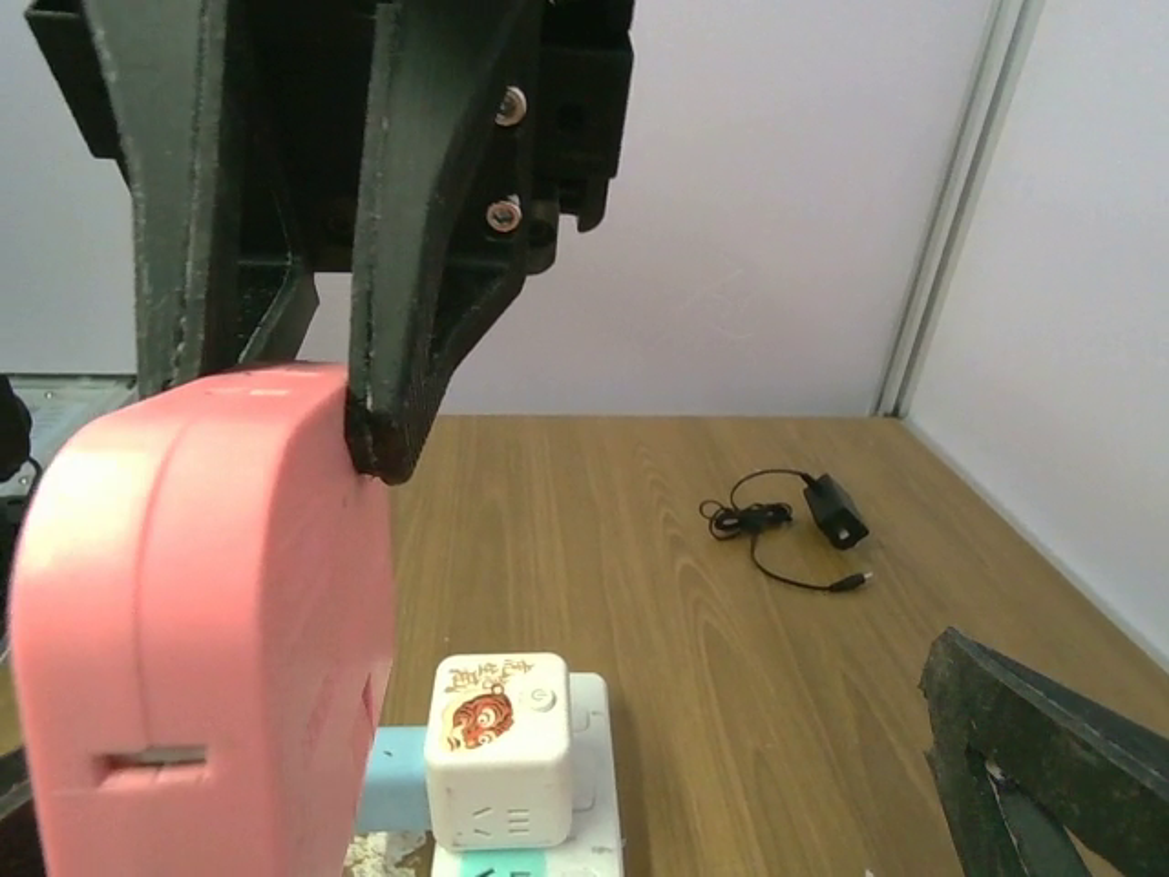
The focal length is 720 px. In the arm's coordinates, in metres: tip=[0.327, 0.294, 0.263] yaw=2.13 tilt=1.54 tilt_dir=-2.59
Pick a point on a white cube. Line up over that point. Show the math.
White cube: at (501, 711)
Where the gripper would land: below the image
Offset right in the image ~ -0.018 m
Offset up in the image ~ 0.131 m
Image right, in the arm's axes = (cos(yaw), sin(yaw)) = (cos(2.13), sin(2.13)) = (-0.531, 0.848)
Image up, in the arm's axes = (-sin(yaw), cos(yaw)) = (-0.848, -0.531)
Move = offset right * image right + offset up * image up = -0.018 * (-0.531, 0.848) + 0.131 * (-0.848, -0.531) = (-0.102, -0.085) m
Target = tip + move = (0.327, 0.294) + (-0.102, -0.085) = (0.225, 0.209) m
Length of the move = sqrt((-0.102)**2 + (-0.085)**2) = 0.133 m
Lined up before the move (within 0.02 m)? 0.133 >= 0.02, so no
